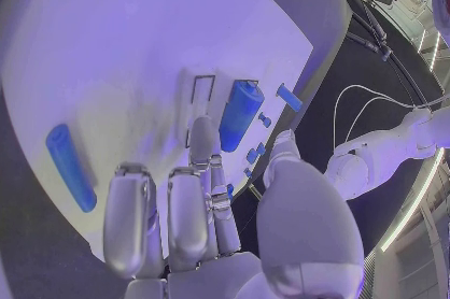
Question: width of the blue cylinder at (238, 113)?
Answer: 3.0 cm

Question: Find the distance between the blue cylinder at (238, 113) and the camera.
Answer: 13.5 cm

